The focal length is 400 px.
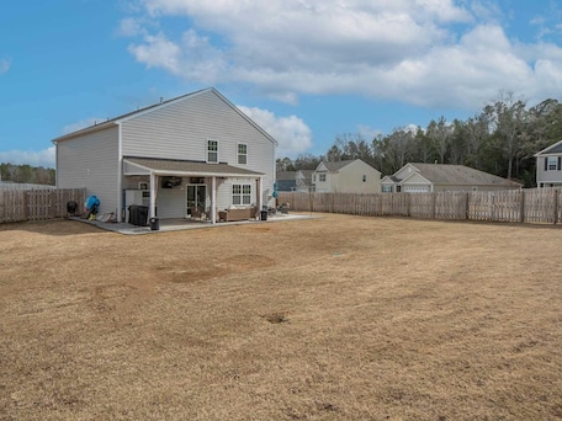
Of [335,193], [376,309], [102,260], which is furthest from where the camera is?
[335,193]

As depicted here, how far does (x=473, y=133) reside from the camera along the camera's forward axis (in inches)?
2441

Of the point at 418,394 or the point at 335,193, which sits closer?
the point at 418,394

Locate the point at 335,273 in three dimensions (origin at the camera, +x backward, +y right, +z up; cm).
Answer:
(-808, 111, -127)

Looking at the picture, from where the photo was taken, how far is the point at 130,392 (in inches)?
142

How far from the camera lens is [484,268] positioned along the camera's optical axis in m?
8.13

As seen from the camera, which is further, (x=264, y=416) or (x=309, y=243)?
(x=309, y=243)

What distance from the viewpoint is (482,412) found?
3.06 m

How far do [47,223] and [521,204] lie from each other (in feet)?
72.8

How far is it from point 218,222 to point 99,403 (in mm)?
16385

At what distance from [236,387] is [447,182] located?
46.0 metres

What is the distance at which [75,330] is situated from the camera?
5180 mm

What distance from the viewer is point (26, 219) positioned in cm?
1902

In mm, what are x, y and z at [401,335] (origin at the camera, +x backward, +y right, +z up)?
(-4654, 1397, -1446)

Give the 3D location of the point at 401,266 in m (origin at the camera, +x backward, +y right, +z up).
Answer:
(-8.70, 2.63, -1.22)

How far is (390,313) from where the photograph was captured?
18.0 ft

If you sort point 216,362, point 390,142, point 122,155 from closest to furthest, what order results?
point 216,362
point 122,155
point 390,142

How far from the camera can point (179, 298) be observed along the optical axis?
6.56 m

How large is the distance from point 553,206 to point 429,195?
677 cm

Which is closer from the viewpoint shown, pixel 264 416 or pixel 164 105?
pixel 264 416

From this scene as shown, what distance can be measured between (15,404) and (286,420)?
231 centimetres

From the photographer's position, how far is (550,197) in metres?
17.9

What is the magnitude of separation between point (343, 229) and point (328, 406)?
13906 millimetres
